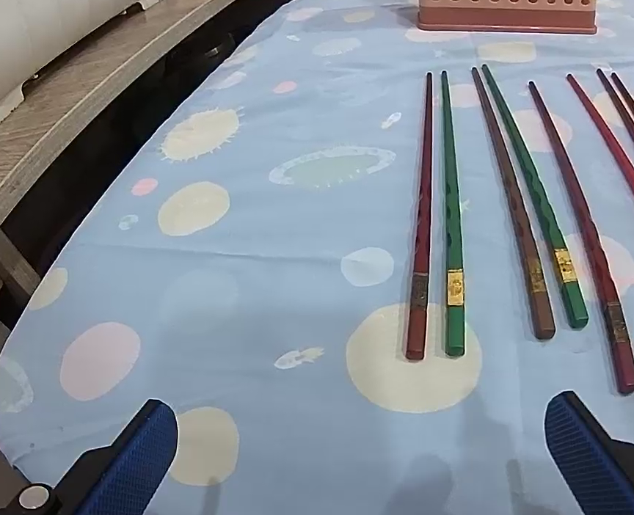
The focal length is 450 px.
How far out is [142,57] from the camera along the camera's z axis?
1.093 ft

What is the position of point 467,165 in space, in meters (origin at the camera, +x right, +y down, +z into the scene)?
(0.085, -0.053, 0.244)

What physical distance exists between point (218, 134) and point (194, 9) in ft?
0.58

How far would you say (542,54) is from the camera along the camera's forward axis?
31.9 cm

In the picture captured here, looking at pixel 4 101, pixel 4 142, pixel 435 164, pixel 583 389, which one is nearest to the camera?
pixel 583 389

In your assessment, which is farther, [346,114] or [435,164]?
[346,114]

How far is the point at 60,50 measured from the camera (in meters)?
0.36

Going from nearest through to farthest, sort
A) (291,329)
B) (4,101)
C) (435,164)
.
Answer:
(291,329), (435,164), (4,101)

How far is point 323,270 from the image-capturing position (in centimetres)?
21.5

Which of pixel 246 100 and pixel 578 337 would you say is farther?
pixel 246 100

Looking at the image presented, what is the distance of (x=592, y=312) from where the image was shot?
16.5 cm

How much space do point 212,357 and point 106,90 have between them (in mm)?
233

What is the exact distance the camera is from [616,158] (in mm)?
223

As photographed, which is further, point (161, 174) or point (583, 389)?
point (161, 174)

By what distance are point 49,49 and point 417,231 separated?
1.241 ft

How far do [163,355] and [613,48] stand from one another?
434 mm

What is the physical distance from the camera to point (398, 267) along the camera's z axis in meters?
0.21

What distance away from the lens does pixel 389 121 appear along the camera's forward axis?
28.9 cm

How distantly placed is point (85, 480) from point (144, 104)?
0.74 m

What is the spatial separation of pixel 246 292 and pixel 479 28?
0.34 meters

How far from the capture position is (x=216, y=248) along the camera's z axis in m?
0.24

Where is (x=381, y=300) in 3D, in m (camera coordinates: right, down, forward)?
(0.028, 0.019, 0.196)

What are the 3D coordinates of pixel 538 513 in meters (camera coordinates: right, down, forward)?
(0.073, 0.086, 0.120)
